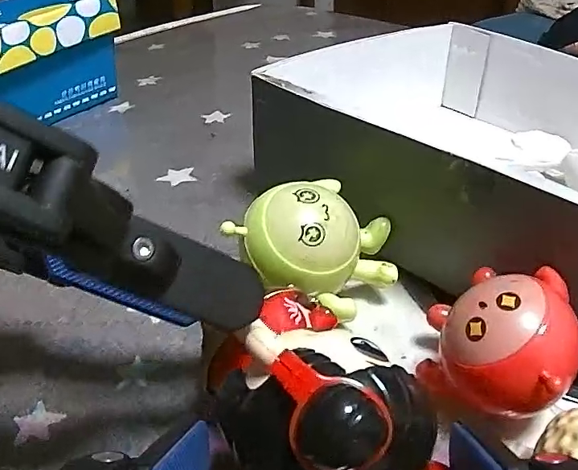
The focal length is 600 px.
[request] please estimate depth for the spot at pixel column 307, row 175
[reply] It's roughly 298 millimetres from the lens.
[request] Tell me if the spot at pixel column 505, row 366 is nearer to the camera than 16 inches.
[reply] yes
